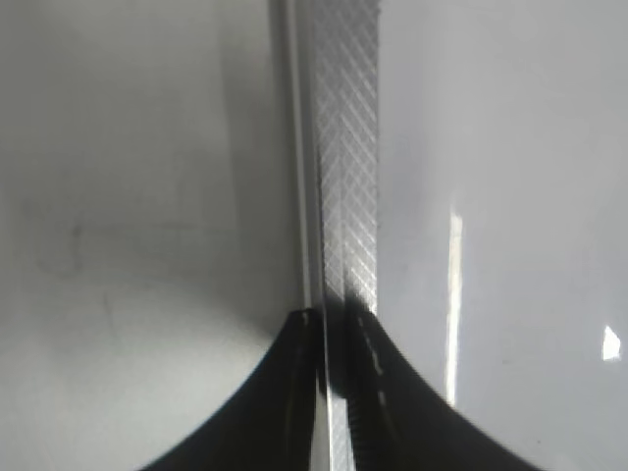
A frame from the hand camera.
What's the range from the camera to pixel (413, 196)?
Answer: 12.9cm.
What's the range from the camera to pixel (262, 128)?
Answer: 11.4cm.
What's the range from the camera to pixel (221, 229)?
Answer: 11.7cm.
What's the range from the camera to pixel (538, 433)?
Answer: 17.0cm.
